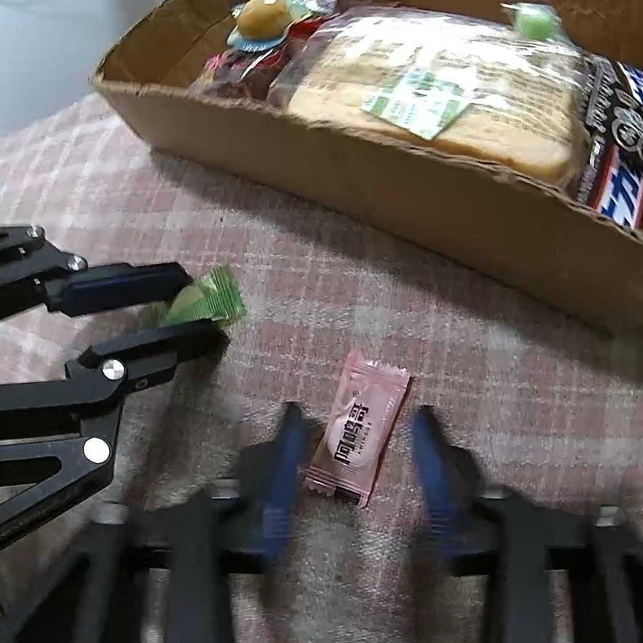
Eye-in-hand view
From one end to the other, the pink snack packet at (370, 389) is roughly forty-six millimetres.
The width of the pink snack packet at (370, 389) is twenty millimetres.
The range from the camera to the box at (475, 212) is eighty-seven millimetres.
